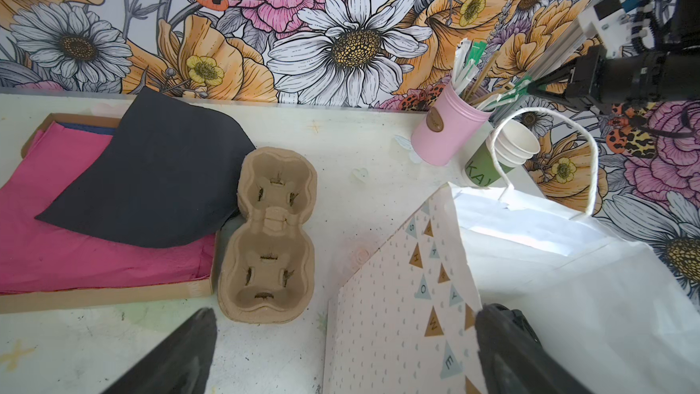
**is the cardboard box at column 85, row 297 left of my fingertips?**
Yes

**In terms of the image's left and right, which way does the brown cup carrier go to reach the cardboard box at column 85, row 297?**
Left

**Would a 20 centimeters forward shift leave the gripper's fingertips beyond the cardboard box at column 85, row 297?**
Yes

